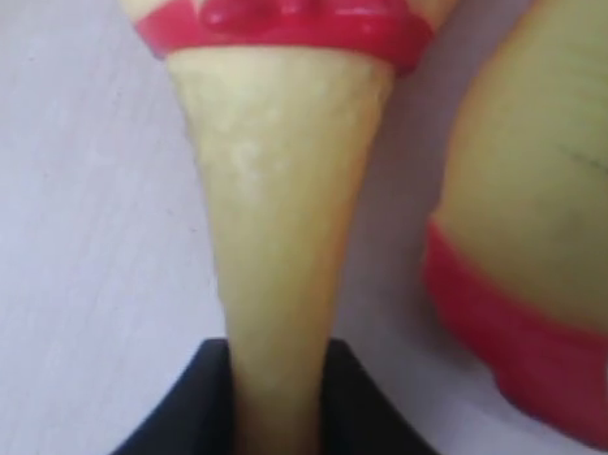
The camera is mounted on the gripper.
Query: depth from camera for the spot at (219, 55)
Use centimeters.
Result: about 8.9 cm
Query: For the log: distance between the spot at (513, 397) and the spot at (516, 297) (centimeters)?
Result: about 1.9 cm
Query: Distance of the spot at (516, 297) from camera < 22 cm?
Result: yes
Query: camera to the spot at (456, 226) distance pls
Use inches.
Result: about 4.3 in
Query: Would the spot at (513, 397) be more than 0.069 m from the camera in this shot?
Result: yes
